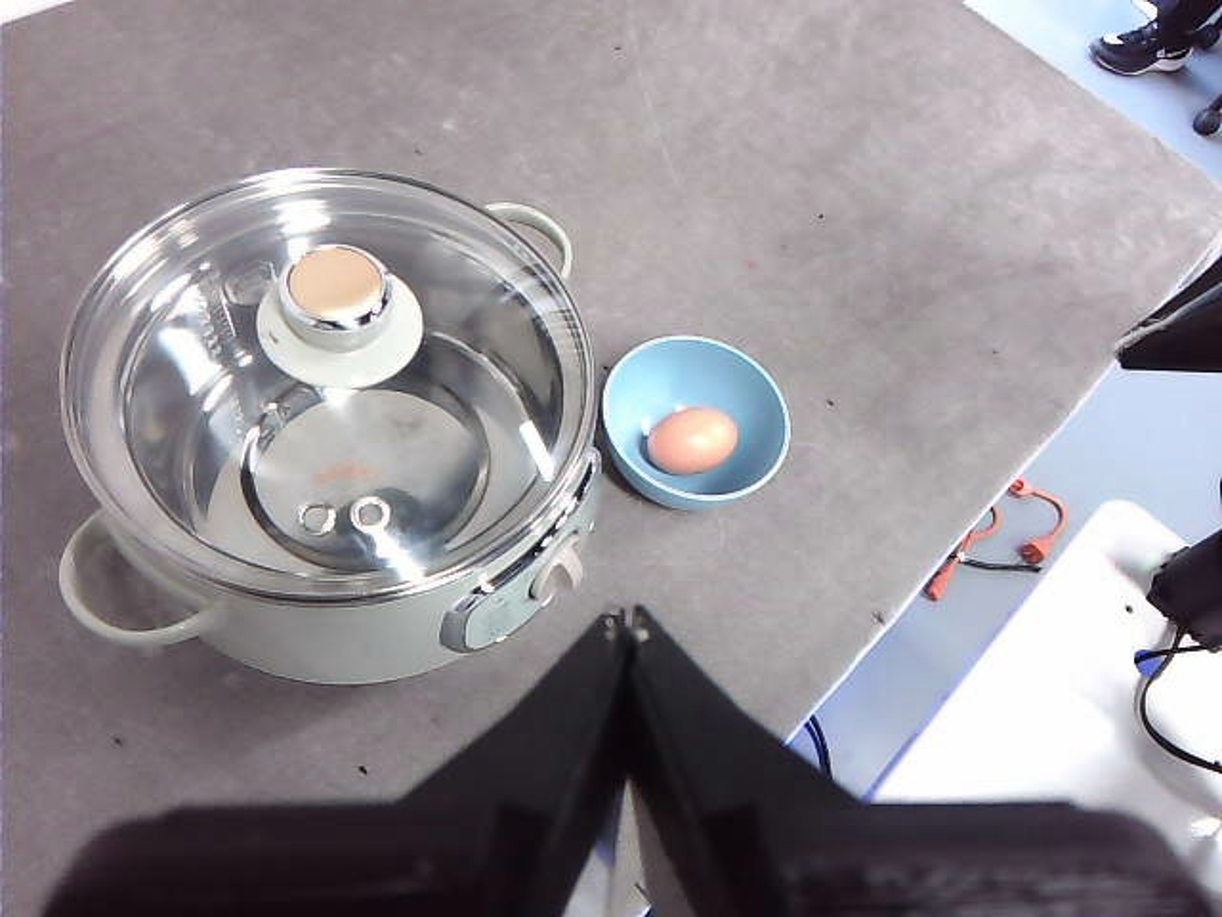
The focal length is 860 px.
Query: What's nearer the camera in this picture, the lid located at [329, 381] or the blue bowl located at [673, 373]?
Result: lid
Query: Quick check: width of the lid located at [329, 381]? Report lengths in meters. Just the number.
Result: 0.237
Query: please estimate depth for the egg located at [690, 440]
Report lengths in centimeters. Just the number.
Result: 54.0
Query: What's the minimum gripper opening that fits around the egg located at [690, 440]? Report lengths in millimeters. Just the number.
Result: 57
